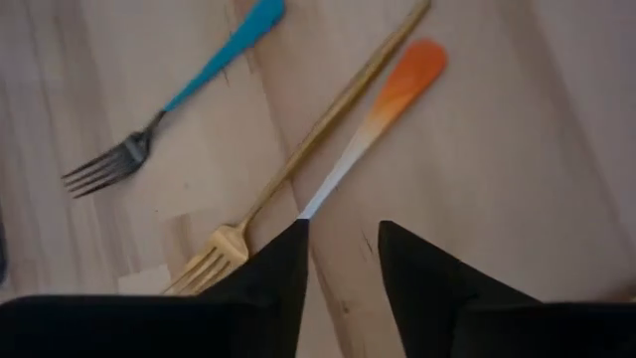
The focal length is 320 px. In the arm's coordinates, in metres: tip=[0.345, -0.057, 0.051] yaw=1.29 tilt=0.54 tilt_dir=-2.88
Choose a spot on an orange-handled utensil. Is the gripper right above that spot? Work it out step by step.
Orange-handled utensil: at (383, 109)
Going straight down, the gripper lands at: (374, 231)
Offset right in the image ≈ 0.008 m
Offset up in the image ≈ 0.060 m
Image right, in the arm's axes = (cos(yaw), sin(yaw)) = (cos(1.29), sin(1.29)) = (0.277, 0.961)
Image up, in the arm's axes = (-sin(yaw), cos(yaw)) = (-0.961, 0.277)
Move = offset right · image right + offset up · image up = 0.008 · (0.277, 0.961) + 0.060 · (-0.961, 0.277) = (-0.055, 0.024) m
Target = tip + move = (0.345, -0.057) + (-0.055, 0.024) = (0.290, -0.033) m
Length of the move = √((-0.055)² + 0.024²) = 0.060 m
Lined up (within 0.02 m)? 0.060 ≥ 0.02, so no
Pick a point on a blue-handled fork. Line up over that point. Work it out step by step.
Blue-handled fork: at (175, 99)
Going straight down, the gripper lands at: (374, 231)
Offset right in the image ≈ -0.116 m
Offset up in the image ≈ 0.079 m
Image right, in the arm's axes = (cos(yaw), sin(yaw)) = (cos(1.29), sin(1.29)) = (0.277, 0.961)
Image up, in the arm's axes = (-sin(yaw), cos(yaw)) = (-0.961, 0.277)
Move = offset right · image right + offset up · image up = -0.116 · (0.277, 0.961) + 0.079 · (-0.961, 0.277) = (-0.108, -0.090) m
Target = tip + move = (0.345, -0.057) + (-0.108, -0.090) = (0.237, -0.147) m
Length of the move = √((-0.108)² + (-0.090)²) = 0.141 m
Lined up already (within 0.02 m)? 0.141 ≥ 0.02, so no
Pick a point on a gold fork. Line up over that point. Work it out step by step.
Gold fork: at (309, 149)
Going straight down, the gripper lands at: (374, 231)
Offset right in the image ≈ -0.034 m
Offset up in the image ≈ 0.044 m
Image right, in the arm's axes = (cos(yaw), sin(yaw)) = (cos(1.29), sin(1.29)) = (0.277, 0.961)
Image up, in the arm's axes = (-sin(yaw), cos(yaw)) = (-0.961, 0.277)
Move = offset right · image right + offset up · image up = -0.034 · (0.277, 0.961) + 0.044 · (-0.961, 0.277) = (-0.052, -0.020) m
Target = tip + move = (0.345, -0.057) + (-0.052, -0.020) = (0.293, -0.077) m
Length of the move = √((-0.052)² + (-0.020)²) = 0.056 m
Lined up already (within 0.02 m)? 0.056 ≥ 0.02, so no
